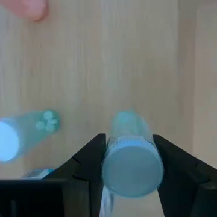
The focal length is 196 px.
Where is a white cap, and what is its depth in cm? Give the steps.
Pixel: (130, 163)
Edges: (132, 139), (132, 197)
Apparent size = 197 - 139 = 58 px
Physical size: about 2.4 cm
Distance = focal length * physical size / apparent size = 196 * 2.4 / 58 = 8.1 cm
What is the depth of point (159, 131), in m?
0.163
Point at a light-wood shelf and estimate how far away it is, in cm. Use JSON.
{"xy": [98, 60], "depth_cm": 16.3}
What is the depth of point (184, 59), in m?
0.286
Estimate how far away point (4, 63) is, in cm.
18.0
